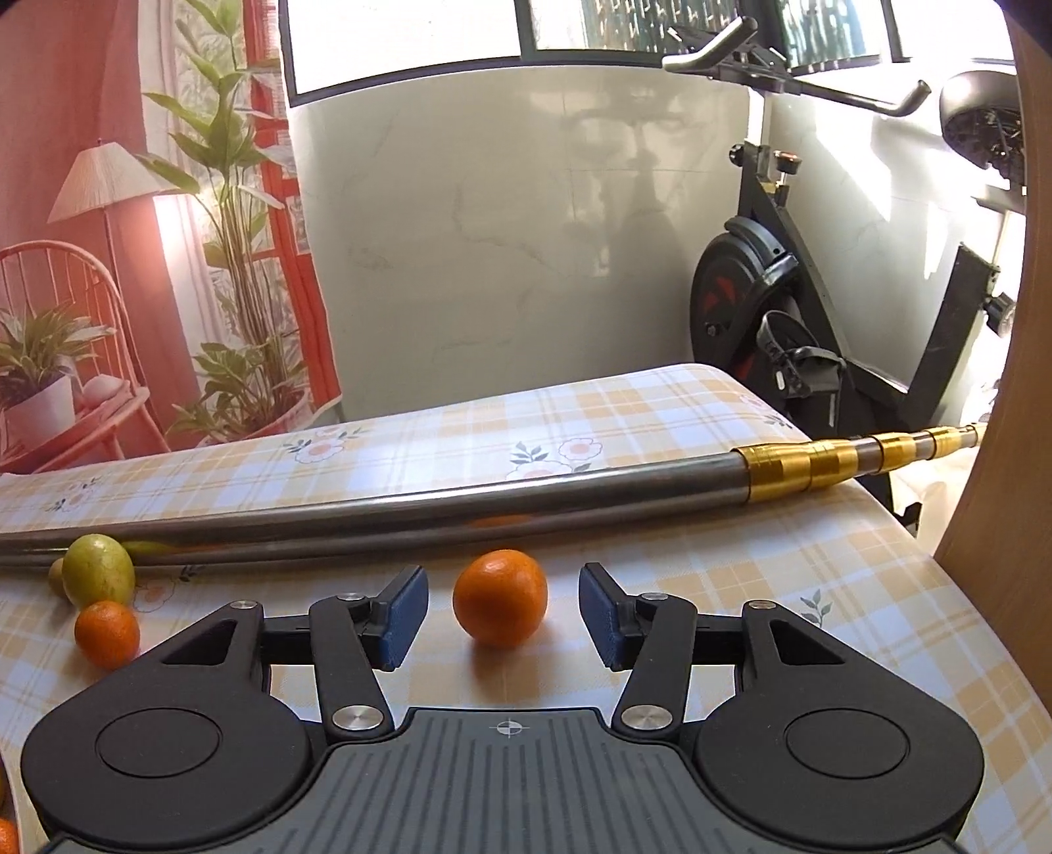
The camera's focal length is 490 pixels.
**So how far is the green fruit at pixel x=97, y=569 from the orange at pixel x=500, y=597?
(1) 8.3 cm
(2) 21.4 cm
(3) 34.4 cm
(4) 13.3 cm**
(2)

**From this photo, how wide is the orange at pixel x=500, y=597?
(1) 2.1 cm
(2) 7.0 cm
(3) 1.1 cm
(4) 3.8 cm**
(4)

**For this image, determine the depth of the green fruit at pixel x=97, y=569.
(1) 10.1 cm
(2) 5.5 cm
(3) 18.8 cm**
(3)

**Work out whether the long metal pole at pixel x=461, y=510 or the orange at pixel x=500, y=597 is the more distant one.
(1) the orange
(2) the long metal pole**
(2)

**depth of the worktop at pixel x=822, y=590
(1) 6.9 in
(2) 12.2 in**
(1)

